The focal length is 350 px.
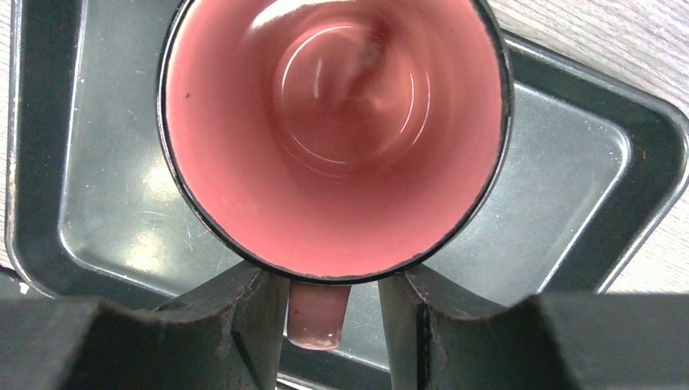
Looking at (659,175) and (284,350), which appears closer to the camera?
(659,175)

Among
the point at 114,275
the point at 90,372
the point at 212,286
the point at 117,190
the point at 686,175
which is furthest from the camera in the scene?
the point at 114,275

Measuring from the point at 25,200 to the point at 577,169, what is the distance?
0.331 m

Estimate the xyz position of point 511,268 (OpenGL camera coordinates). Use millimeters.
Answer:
(110, -44, -225)

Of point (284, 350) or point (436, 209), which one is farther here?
point (284, 350)

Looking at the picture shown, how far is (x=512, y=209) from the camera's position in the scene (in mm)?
212

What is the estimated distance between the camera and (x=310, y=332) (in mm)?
122

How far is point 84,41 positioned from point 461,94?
20.5 cm

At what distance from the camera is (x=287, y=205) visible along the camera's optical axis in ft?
0.361

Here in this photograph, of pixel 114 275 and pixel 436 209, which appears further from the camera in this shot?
pixel 114 275

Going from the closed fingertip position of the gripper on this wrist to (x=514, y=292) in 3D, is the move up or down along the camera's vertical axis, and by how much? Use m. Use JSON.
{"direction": "down", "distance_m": 0.043}

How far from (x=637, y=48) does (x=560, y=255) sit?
121 mm

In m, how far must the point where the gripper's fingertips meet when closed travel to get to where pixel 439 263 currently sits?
0.105

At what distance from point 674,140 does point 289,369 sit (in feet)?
0.863

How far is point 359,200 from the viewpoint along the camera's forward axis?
0.117 metres

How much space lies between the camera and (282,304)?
0.381ft

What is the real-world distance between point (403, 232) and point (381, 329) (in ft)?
0.554

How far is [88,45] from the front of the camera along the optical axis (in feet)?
0.629

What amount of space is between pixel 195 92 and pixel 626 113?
8.21 inches

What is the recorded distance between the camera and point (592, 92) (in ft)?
0.585

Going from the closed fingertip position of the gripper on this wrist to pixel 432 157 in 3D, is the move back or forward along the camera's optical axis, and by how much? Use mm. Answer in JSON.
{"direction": "back", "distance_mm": 39}

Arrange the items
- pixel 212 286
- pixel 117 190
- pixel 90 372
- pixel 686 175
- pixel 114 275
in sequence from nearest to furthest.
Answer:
pixel 90 372 → pixel 212 286 → pixel 686 175 → pixel 117 190 → pixel 114 275

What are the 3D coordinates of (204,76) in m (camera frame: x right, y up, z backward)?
(-0.037, 0.033, -0.095)

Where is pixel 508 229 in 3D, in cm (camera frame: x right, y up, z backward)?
(10.4, -1.9, -21.6)

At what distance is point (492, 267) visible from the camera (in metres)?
0.226

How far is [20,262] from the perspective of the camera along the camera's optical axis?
217mm

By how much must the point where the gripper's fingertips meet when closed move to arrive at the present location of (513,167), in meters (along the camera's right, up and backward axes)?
(0.104, 0.036, -0.054)
